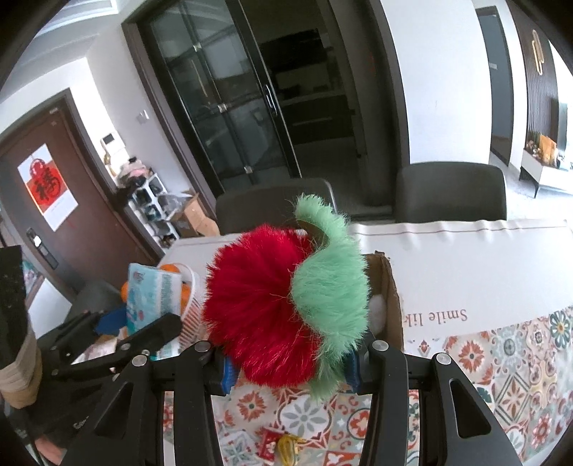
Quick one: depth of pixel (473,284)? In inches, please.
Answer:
12.6 in.
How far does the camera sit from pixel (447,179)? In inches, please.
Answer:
17.9 in.
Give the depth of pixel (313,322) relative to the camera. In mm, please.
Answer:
76 mm.
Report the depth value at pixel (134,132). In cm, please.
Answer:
129.1 cm.
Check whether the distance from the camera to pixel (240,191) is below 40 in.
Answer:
Yes.
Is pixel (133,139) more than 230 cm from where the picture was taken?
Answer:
No.
